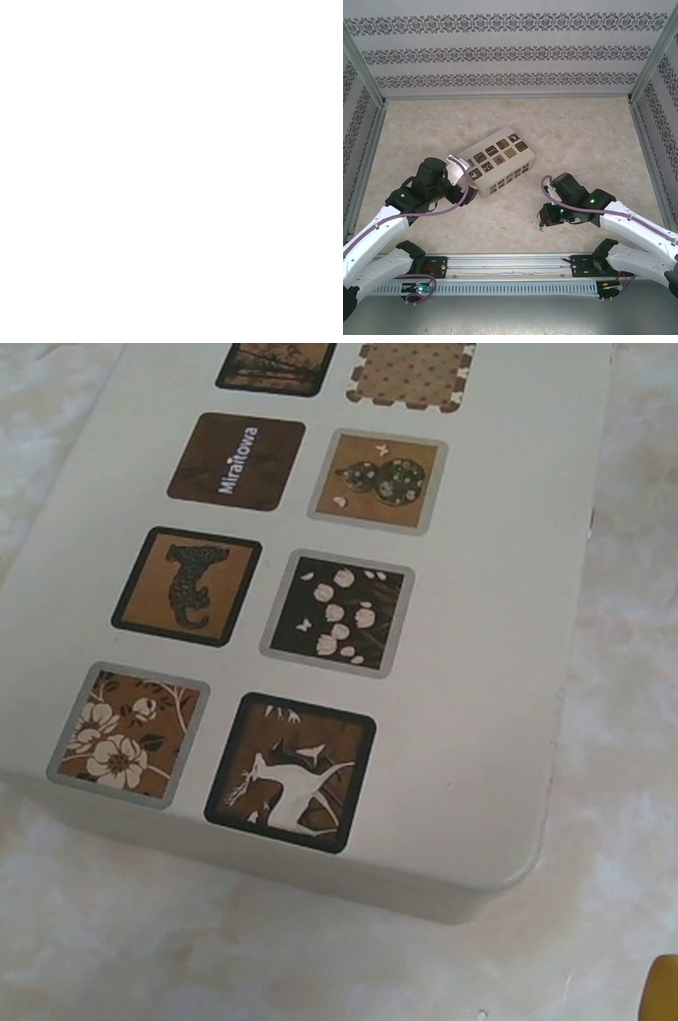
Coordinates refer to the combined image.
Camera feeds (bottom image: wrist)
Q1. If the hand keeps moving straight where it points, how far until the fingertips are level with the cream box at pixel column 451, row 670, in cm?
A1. 11 cm

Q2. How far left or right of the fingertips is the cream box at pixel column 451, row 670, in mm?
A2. right: 40 mm

